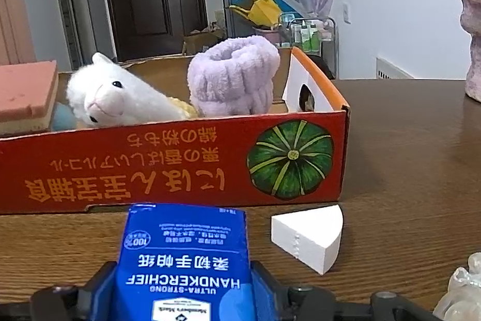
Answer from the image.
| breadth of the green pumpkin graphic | 6.1 centimeters |
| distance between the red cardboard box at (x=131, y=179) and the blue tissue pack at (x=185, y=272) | 14.7 centimeters |
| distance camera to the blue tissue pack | 12.9 centimeters |
